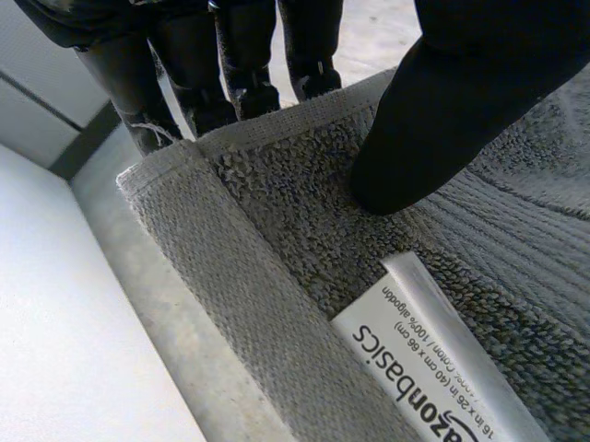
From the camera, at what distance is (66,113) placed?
202.0cm

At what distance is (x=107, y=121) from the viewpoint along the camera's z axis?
2.137 m

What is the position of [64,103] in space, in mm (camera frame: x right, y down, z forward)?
(-1276, -665, 1974)

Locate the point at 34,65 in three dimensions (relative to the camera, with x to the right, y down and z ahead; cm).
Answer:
(-130.4, -79.2, 179.0)

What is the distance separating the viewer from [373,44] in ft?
2.590

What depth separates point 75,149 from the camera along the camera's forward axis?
217.6 centimetres

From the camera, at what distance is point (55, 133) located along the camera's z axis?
6.734ft

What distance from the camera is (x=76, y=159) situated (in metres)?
2.212

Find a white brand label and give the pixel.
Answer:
(434,368)

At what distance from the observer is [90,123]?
2102 millimetres

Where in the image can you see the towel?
[277,238]

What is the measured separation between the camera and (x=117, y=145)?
2.015 metres
